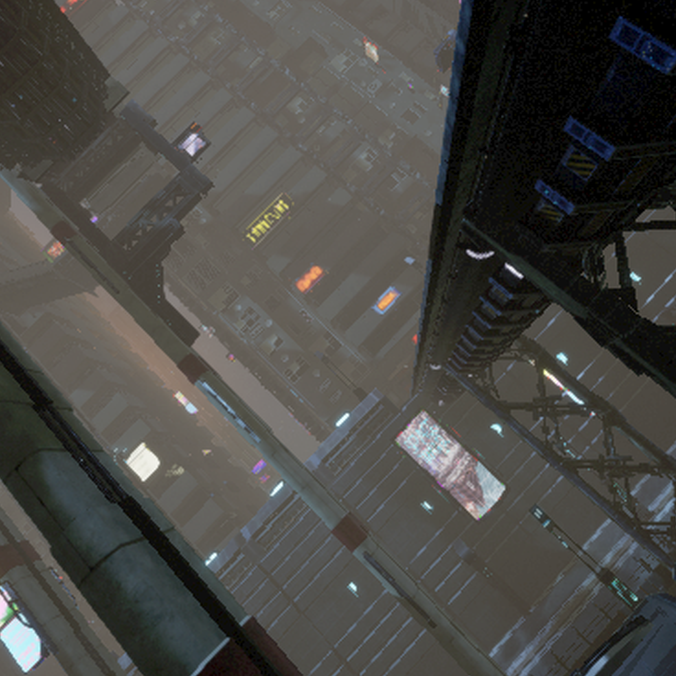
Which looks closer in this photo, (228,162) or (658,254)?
(658,254)

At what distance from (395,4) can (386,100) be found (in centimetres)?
1057

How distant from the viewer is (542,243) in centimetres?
810

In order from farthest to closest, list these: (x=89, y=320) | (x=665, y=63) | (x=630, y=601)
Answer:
1. (x=89, y=320)
2. (x=630, y=601)
3. (x=665, y=63)

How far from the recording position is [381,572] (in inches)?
837

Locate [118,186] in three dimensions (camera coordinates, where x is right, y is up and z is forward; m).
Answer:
(-14.75, 10.22, 38.20)

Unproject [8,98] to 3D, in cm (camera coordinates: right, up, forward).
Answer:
(-1147, 836, 1948)

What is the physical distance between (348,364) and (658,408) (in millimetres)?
22918

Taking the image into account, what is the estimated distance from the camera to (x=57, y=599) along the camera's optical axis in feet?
78.2

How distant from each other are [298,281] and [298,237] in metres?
3.84

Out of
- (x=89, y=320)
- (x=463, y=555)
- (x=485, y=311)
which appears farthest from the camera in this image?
(x=89, y=320)

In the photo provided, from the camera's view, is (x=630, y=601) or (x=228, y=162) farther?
(x=228, y=162)

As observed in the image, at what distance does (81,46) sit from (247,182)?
1100 inches

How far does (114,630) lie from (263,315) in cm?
4221

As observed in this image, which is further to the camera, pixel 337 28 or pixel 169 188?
pixel 337 28

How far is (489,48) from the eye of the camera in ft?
17.4

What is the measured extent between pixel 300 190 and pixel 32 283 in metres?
22.9

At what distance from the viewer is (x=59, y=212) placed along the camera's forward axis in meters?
27.7

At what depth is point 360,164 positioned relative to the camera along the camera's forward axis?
172ft

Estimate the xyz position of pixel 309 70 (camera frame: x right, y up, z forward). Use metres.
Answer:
(-2.91, 26.57, 56.54)

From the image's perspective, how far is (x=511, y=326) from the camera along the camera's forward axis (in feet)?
43.6

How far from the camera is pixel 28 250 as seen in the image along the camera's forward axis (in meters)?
65.3

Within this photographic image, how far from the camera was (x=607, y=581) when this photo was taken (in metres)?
21.4
